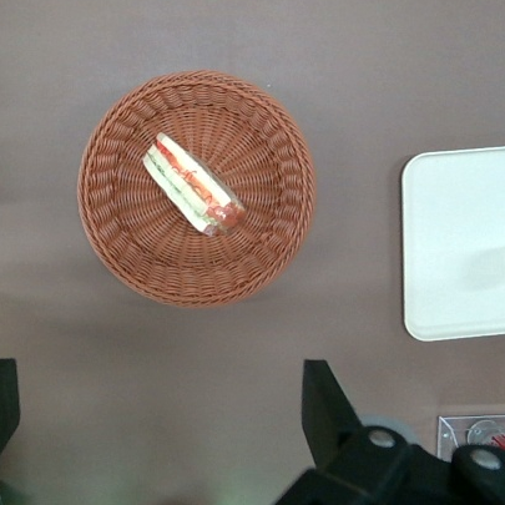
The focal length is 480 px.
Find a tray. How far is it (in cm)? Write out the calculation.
Pixel: (471, 231)
Opposite edges: (497, 148), (501, 335)
Span in pixels = sqrt((501 - 497)^2 + (335 - 148)^2) = 187 px
Physical span ≈ 25.4 cm
Depth = focal length * physical span / span in pixels = 480 * 25.4 / 187 = 65.2 cm
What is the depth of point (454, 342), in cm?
66.1
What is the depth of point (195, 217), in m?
0.560
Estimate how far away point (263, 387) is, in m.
0.665
